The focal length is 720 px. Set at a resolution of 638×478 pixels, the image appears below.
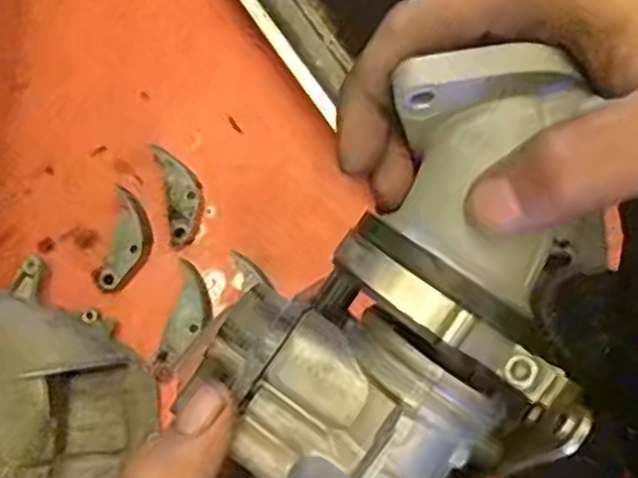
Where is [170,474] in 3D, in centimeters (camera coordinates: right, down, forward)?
(-3.6, 5.7, 17.2)

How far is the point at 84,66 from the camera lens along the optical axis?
0.655 m

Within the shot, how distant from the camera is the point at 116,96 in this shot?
649 millimetres

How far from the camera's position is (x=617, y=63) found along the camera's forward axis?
0.174 m

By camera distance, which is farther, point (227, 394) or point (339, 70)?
point (339, 70)

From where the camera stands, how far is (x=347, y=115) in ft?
0.640

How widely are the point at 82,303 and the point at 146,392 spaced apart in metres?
0.093

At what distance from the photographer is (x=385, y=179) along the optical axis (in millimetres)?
203

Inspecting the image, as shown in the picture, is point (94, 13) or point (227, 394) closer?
point (227, 394)

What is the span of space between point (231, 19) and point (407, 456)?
0.545 meters

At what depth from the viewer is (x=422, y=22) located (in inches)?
7.45

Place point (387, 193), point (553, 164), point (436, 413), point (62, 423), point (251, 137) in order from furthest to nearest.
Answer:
point (251, 137), point (62, 423), point (387, 193), point (436, 413), point (553, 164)

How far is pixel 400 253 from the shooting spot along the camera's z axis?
0.186m

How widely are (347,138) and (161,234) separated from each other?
435mm

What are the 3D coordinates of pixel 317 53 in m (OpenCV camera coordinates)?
(-0.002, -0.165, 0.643)

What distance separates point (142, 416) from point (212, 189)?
0.200 metres

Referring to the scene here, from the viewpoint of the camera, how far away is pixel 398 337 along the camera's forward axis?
0.186 metres

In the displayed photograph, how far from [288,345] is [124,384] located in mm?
417

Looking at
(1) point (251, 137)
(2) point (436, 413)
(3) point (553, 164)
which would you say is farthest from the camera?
(1) point (251, 137)

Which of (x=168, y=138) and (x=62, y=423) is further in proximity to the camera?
(x=168, y=138)

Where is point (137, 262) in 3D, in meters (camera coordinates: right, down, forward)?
(-0.152, 0.020, 0.600)

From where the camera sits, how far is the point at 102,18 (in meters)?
0.665

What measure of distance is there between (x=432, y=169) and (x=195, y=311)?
0.416 m
